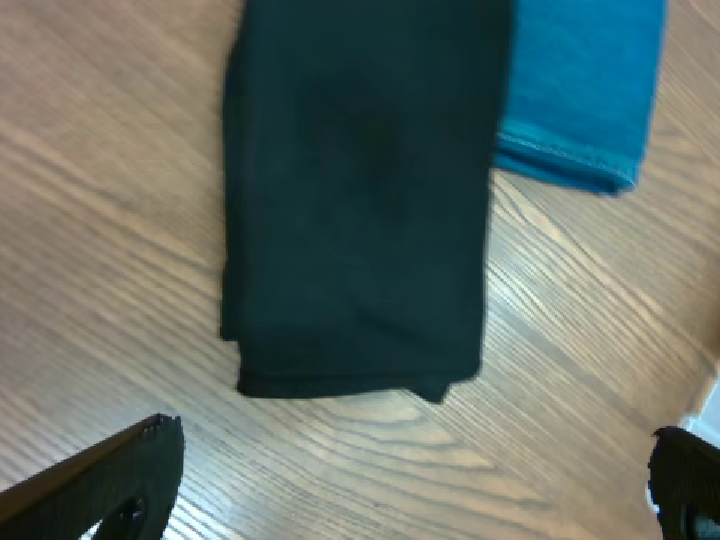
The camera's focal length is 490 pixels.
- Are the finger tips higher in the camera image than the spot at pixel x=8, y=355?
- no
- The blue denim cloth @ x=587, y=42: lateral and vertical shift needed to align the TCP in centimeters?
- 10.5 centimetres to the right / 6.7 centimetres up
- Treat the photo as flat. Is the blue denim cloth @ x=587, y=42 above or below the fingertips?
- above
